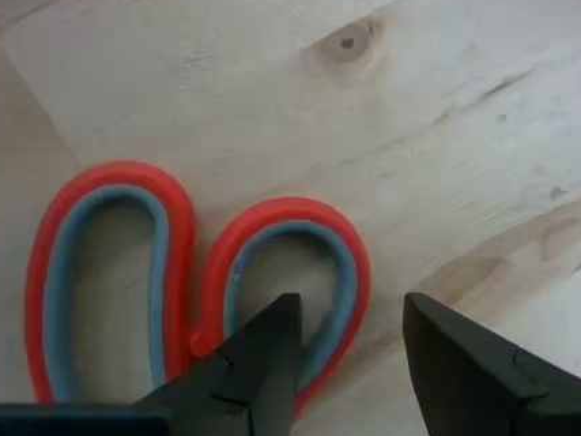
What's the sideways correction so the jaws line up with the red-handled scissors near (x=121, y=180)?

left 2.0 in

